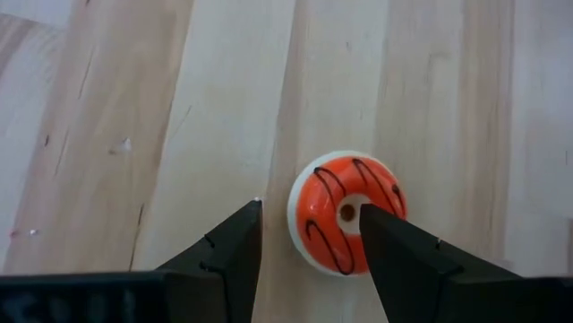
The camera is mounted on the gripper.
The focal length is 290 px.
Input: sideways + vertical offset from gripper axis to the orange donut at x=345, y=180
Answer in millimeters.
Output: 11 millimetres to the right; 13 millimetres up
